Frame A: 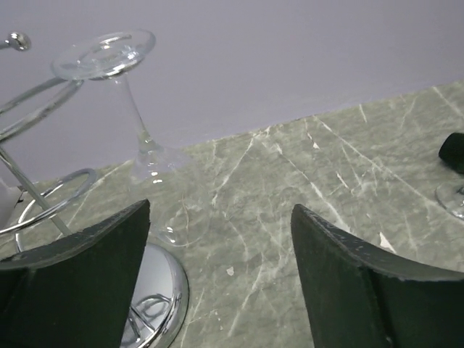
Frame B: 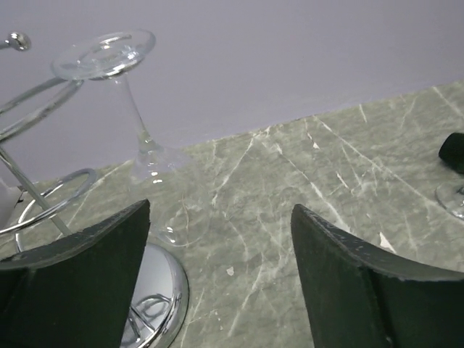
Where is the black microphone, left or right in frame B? right
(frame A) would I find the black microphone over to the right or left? right
